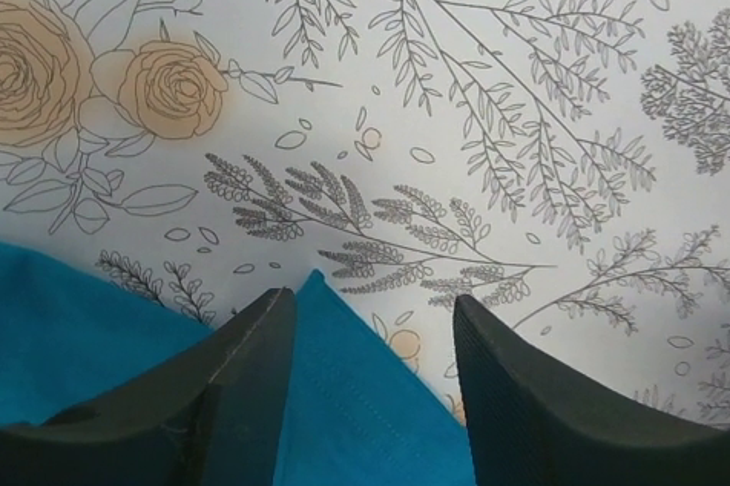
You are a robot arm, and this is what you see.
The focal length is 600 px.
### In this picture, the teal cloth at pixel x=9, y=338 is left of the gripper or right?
Left

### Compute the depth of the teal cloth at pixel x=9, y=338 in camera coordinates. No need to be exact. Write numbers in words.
Sixteen centimetres

